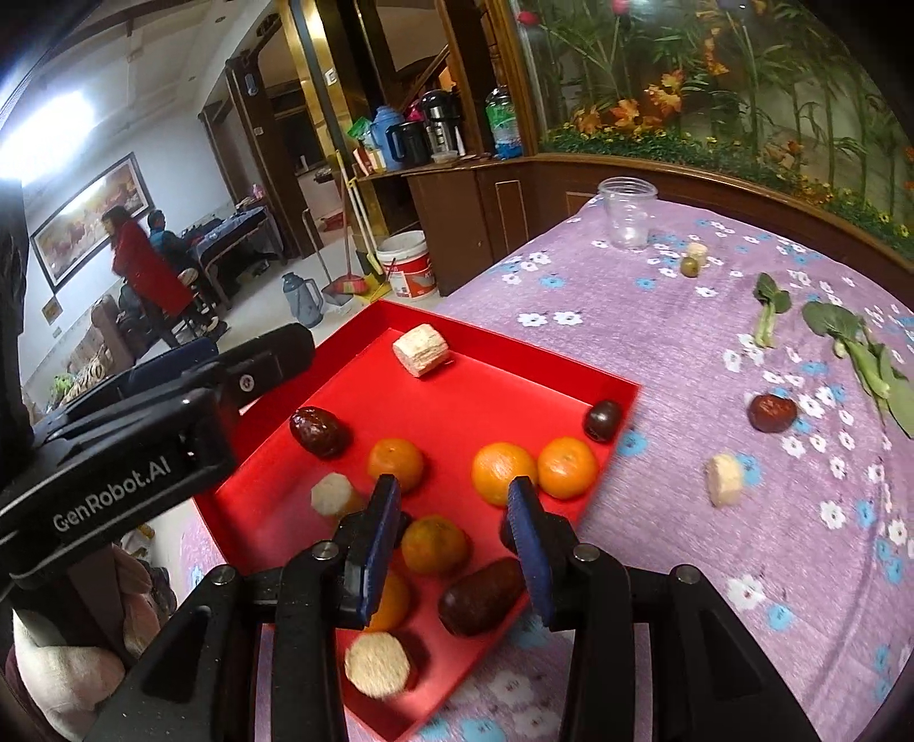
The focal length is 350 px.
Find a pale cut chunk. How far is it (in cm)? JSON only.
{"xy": [420, 350], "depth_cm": 25.6}
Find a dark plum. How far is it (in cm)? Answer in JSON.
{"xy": [603, 420], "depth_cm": 19.2}
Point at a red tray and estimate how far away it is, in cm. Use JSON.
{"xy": [503, 366], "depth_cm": 26.1}
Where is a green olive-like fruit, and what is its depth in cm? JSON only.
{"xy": [690, 266], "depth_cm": 31.1}
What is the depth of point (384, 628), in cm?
13.8
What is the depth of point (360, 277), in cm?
216.1
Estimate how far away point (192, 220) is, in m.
3.108
